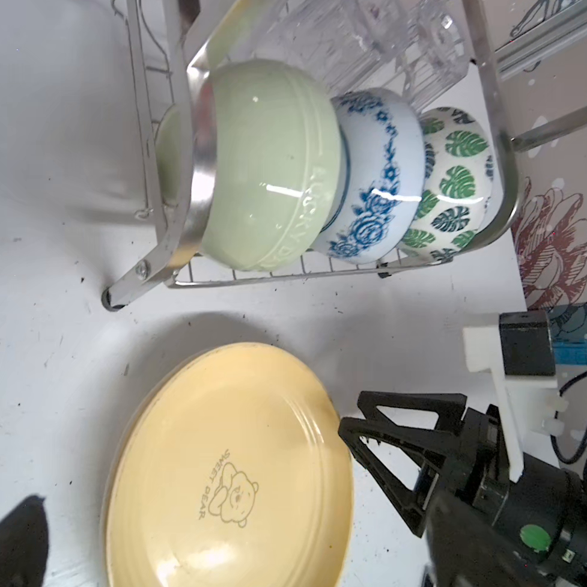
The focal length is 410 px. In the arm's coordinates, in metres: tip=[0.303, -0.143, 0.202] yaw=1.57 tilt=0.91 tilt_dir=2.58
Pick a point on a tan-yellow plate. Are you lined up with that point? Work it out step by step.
Tan-yellow plate: pixel (232, 491)
Spot straight below the gripper: (53, 444)
Gap right in the picture: about 0.124 m
Gap up in the picture: about -0.036 m
Picture right, in the arm's axes = (cos(yaw), sin(yaw)) = (cos(1.57), sin(1.57)) = (0.001, 1.000)
Picture up, in the arm's axes = (-sin(yaw), cos(yaw)) = (-1.000, 0.001)
Move = gap right * picture right + gap up * picture up = 0.124 * (0.001, 1.000) + (-0.036) * (-1.000, 0.001) = (0.036, 0.124) m
Goal = tip + move = (0.303, -0.143) + (0.036, 0.124) = (0.339, -0.019) m
Length of the move = sqrt(0.036^2 + 0.124^2) = 0.129 m
Lined up (within 0.02 m)? 0.129 >= 0.02, so no
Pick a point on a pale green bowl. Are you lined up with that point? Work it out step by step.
Pale green bowl: pixel (280, 145)
Spot straight below the gripper: (53, 444)
Gap right in the picture: about 0.056 m
Gap up in the picture: about 0.132 m
Picture right, in the arm's axes = (cos(yaw), sin(yaw)) = (cos(1.57), sin(1.57)) = (0.001, 1.000)
Picture up, in the arm's axes = (-sin(yaw), cos(yaw)) = (-1.000, 0.001)
Move = gap right * picture right + gap up * picture up = 0.056 * (0.001, 1.000) + 0.132 * (-1.000, 0.001) = (-0.132, 0.056) m
Goal = tip + move = (0.303, -0.143) + (-0.132, 0.056) = (0.171, -0.087) m
Length of the move = sqrt((-0.132)^2 + 0.056^2) = 0.143 m
Lined up (within 0.02 m)? 0.143 >= 0.02, so no
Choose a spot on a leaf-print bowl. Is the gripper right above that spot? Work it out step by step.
Leaf-print bowl: pixel (460, 158)
Spot straight below the gripper: (53, 444)
Gap right in the picture: about 0.229 m
Gap up in the picture: about 0.183 m
Picture right, in the arm's axes = (cos(yaw), sin(yaw)) = (cos(1.57), sin(1.57)) = (0.001, 1.000)
Picture up, in the arm's axes = (-sin(yaw), cos(yaw)) = (-1.000, 0.001)
Move = gap right * picture right + gap up * picture up = 0.229 * (0.001, 1.000) + 0.183 * (-1.000, 0.001) = (-0.183, 0.229) m
Goal = tip + move = (0.303, -0.143) + (-0.183, 0.229) = (0.120, 0.086) m
Length of the move = sqrt((-0.183)^2 + 0.229^2) = 0.293 m
Lined up (within 0.02 m)? 0.293 >= 0.02, so no
